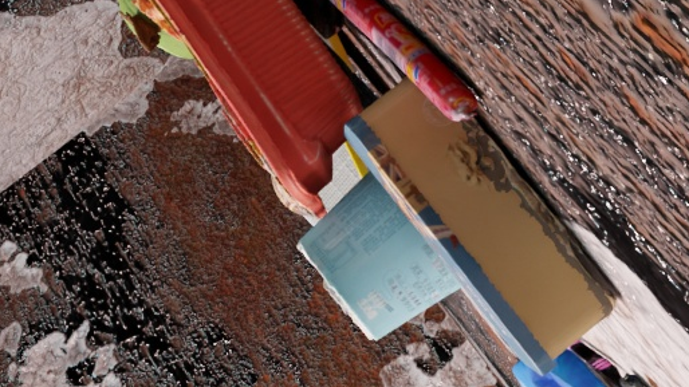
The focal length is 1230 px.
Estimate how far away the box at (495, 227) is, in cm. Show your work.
Endpoints: (384, 93), (578, 340)
Real size ~ 17.1 cm
Size in the image = sqrt((578 - 384)**2 + (340 - 93)**2) = 314 px
Depth = focal length * real size / size in the image = 1230 * 17.1 / 314 = 67.0 cm
